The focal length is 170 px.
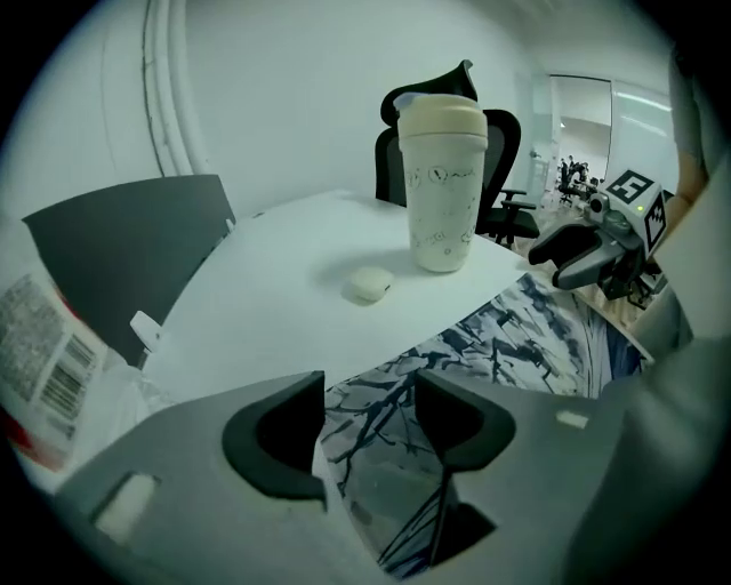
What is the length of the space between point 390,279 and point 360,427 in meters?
0.139

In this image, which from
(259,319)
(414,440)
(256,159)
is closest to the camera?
(414,440)

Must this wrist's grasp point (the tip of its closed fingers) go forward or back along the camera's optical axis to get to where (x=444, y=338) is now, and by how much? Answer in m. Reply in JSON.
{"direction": "forward", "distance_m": 0.025}

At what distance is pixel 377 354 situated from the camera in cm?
13.3

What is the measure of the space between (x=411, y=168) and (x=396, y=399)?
19.9cm

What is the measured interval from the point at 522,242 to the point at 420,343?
2418 millimetres

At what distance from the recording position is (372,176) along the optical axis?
3.293 feet

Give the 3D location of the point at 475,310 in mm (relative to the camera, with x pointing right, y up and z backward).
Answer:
(105, -21, -152)

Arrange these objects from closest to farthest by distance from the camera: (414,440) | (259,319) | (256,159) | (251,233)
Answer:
(414,440) < (259,319) < (251,233) < (256,159)

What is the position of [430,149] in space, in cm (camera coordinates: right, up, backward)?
(5.4, 12.1, -12.1)

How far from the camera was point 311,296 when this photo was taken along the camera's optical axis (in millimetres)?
198

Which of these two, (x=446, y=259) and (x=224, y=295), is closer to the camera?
(x=446, y=259)

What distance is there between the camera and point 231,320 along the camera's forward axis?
18.3 cm

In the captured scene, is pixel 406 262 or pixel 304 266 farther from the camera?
pixel 304 266

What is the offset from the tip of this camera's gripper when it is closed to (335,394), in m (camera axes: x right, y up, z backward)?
(-0.032, -0.023, -0.001)

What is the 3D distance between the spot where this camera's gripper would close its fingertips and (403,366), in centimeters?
2.3

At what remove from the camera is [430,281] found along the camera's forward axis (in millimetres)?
193

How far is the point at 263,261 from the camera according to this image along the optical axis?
298mm

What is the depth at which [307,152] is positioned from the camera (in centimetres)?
74.5

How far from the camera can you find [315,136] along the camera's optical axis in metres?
0.713

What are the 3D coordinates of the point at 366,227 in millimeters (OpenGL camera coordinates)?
(-4, 126, -346)

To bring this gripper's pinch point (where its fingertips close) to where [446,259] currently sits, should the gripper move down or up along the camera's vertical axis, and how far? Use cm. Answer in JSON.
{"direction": "up", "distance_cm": 8.6}

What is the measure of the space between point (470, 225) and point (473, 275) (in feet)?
0.205

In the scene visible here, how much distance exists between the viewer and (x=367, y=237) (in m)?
0.310

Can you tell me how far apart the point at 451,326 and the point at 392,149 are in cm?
66.7

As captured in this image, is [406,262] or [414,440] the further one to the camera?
[406,262]

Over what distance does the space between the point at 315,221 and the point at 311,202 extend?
342mm
